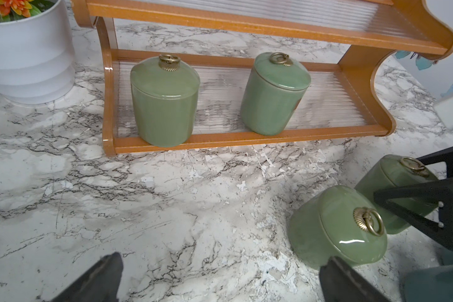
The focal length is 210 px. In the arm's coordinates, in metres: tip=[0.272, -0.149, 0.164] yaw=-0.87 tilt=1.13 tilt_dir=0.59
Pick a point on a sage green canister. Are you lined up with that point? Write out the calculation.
Sage green canister: pixel (335, 226)
Going straight down, the gripper lands at: (182, 292)
Gap right in the image ≈ 0.136 m
Gap up in the image ≈ 0.048 m
Image right, in the arm's axes = (cos(yaw), sin(yaw)) = (cos(-0.87), sin(-0.87)) = (0.645, -0.764)
Image up, in the arm's axes = (-sin(yaw), cos(yaw)) = (0.764, 0.645)
Move = gap right * image right + gap up * image up = 0.136 * (0.645, -0.764) + 0.048 * (0.764, 0.645) = (0.124, -0.073) m
New position = tip + move = (0.272, -0.149) + (0.124, -0.073) = (0.396, -0.222) m
Length of the move = sqrt(0.124^2 + (-0.073)^2) = 0.144 m
Lined up (within 0.02 m)? 0.144 >= 0.02, so no
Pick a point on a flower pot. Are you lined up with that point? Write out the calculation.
Flower pot: pixel (19, 55)
Going straight down, the gripper lands at: (182, 292)
Gap right in the image ≈ -0.200 m
Gap up in the image ≈ 0.185 m
Image right, in the arm's axes = (cos(yaw), sin(yaw)) = (cos(-0.87), sin(-0.87)) = (0.645, -0.764)
Image up, in the arm's axes = (-sin(yaw), cos(yaw)) = (0.764, 0.645)
Move = gap right * image right + gap up * image up = -0.200 * (0.645, -0.764) + 0.185 * (0.764, 0.645) = (0.012, 0.272) m
New position = tip + move = (0.272, -0.149) + (0.012, 0.272) = (0.284, 0.123) m
Length of the move = sqrt(0.012^2 + 0.272^2) = 0.272 m
Lined up (within 0.02 m)? 0.272 >= 0.02, so no
